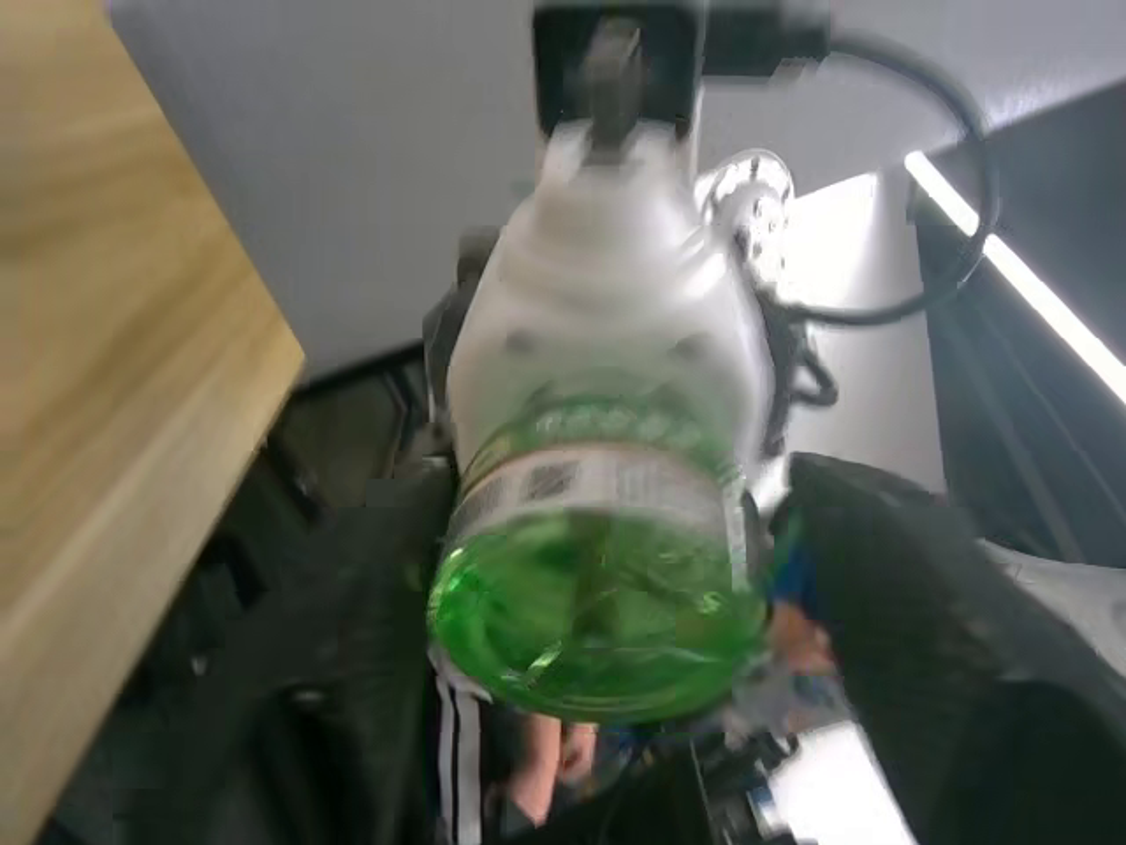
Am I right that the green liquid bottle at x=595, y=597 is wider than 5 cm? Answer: No.
